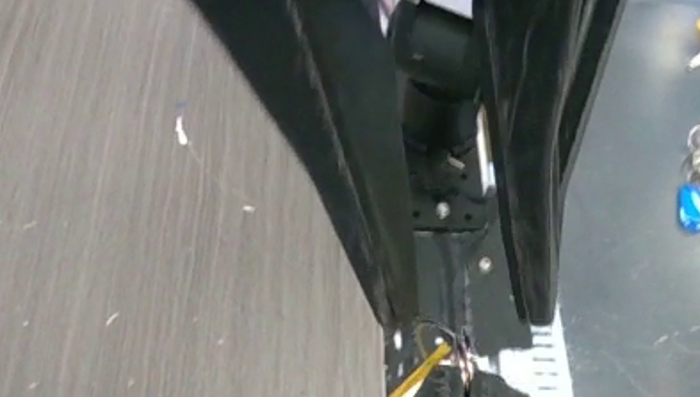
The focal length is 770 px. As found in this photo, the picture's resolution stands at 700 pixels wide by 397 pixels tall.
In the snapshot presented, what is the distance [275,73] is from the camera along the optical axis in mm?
130

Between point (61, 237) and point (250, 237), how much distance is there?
0.407 ft

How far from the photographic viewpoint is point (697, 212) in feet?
1.996

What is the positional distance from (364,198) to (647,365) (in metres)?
0.450

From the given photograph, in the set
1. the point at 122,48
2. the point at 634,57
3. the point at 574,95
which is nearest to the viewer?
the point at 574,95

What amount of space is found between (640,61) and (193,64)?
414 mm

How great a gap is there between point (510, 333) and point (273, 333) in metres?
0.164

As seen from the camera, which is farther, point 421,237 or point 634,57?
point 634,57

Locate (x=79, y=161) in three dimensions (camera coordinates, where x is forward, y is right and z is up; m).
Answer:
(0.601, -0.193, 0.025)

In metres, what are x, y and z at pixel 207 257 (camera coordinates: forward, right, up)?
(0.557, -0.097, -0.042)

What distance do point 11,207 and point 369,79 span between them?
48.0 centimetres

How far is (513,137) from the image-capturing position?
5.00 inches

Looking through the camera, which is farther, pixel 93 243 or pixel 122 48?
pixel 122 48

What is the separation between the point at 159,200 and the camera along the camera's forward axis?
585 millimetres

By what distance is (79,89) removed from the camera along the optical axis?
2.123 feet

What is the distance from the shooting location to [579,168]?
638 mm

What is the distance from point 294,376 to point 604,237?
269 mm

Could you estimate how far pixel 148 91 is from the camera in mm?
652

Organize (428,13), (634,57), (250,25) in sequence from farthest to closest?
(634,57), (428,13), (250,25)

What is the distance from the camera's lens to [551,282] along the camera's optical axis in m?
0.141

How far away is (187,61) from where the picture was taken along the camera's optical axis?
2.222 feet

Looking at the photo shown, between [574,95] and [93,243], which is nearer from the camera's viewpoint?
[574,95]

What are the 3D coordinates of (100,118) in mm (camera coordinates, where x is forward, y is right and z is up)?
(630, -185, 58)
